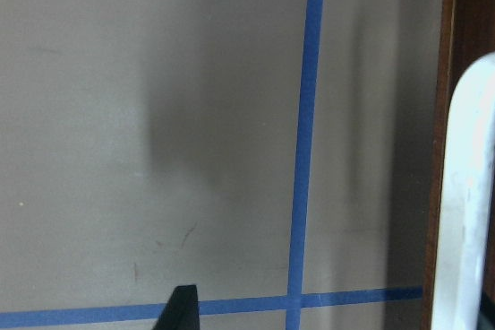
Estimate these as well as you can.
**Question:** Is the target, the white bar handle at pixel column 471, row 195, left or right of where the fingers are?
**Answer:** Right

